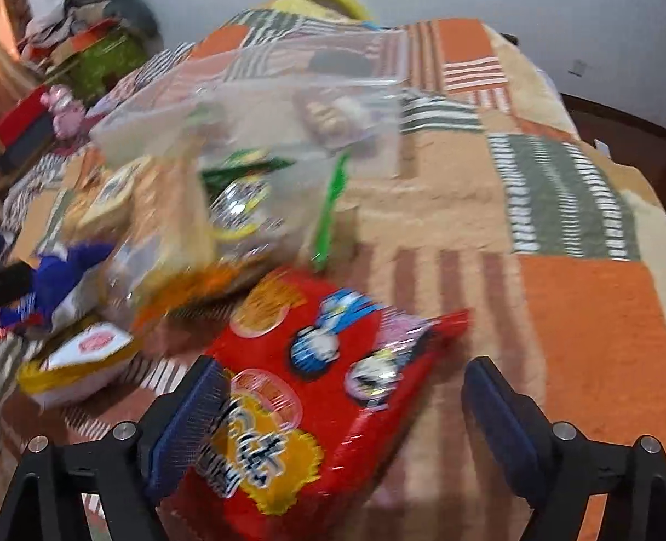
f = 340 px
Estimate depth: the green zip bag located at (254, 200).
6.0 in, roughly.
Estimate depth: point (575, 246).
6.4 in, roughly.
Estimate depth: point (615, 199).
6.6 in, roughly.
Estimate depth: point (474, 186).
7.7 in, roughly.
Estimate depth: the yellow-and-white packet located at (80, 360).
4.4 in, roughly.
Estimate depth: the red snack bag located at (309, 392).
4.0 in, roughly.
